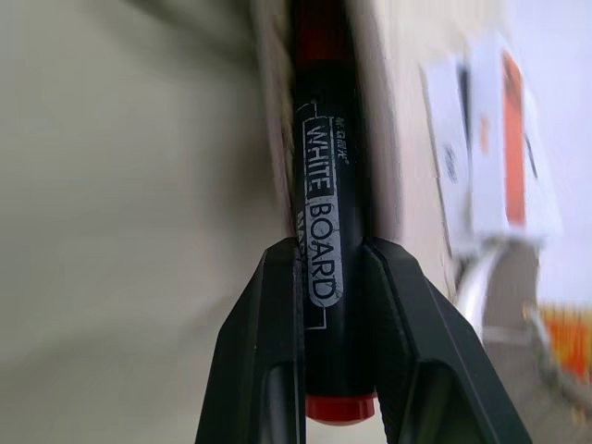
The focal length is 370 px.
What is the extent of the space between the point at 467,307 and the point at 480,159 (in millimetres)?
134

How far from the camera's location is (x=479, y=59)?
0.318 m

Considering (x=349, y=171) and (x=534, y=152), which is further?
(x=534, y=152)

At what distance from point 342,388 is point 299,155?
57mm

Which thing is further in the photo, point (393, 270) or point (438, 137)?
point (438, 137)

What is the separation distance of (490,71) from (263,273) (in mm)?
329

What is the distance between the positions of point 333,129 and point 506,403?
0.070 meters

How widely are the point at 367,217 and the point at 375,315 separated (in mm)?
30

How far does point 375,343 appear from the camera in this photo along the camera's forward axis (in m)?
0.078

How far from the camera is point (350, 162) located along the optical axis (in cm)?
9.6

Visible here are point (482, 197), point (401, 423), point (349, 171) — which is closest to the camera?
point (401, 423)

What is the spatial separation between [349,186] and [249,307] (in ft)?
0.137

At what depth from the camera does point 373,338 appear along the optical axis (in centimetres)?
8.0

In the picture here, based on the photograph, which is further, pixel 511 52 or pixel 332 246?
pixel 511 52

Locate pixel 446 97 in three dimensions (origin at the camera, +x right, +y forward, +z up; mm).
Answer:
(134, 315, 108)

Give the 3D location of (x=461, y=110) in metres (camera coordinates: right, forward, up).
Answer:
(0.150, 0.323, 0.099)

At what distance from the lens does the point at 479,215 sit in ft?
1.030

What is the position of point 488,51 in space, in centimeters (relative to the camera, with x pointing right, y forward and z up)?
(17.1, 31.6, 14.9)

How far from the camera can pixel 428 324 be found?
62 millimetres

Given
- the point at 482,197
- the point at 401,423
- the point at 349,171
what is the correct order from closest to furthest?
the point at 401,423
the point at 349,171
the point at 482,197

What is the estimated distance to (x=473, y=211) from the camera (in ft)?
1.042

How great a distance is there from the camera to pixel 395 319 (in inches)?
2.53

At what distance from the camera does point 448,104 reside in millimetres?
316
